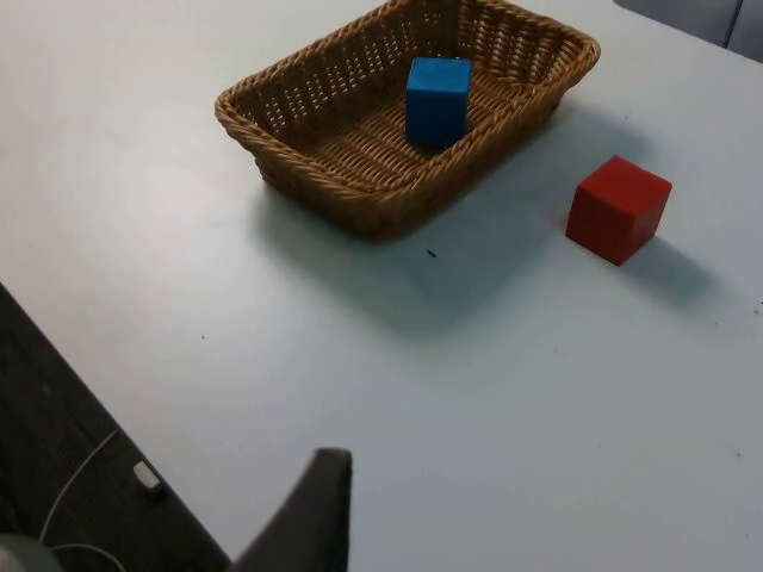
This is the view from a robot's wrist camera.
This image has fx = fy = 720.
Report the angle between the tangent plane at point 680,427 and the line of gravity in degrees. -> 90°.
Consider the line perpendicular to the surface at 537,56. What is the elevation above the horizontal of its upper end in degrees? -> 13°.
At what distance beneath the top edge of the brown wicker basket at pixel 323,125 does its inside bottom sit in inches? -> 2.4 in.
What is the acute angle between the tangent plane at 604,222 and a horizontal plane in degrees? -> 90°.
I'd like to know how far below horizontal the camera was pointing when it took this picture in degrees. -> 47°.
